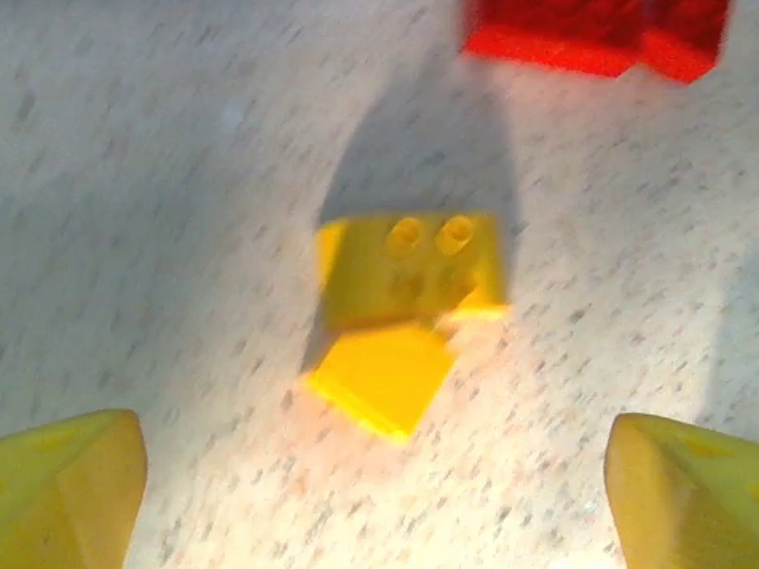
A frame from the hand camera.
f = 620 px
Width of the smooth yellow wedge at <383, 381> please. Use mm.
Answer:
About 30 mm across.
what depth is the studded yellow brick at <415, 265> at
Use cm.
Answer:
The studded yellow brick at <415, 265> sits about 19 cm away.
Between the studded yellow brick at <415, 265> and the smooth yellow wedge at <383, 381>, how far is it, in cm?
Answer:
Just about 4 cm.
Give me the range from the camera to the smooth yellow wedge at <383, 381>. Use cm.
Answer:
About 17 cm from the camera.
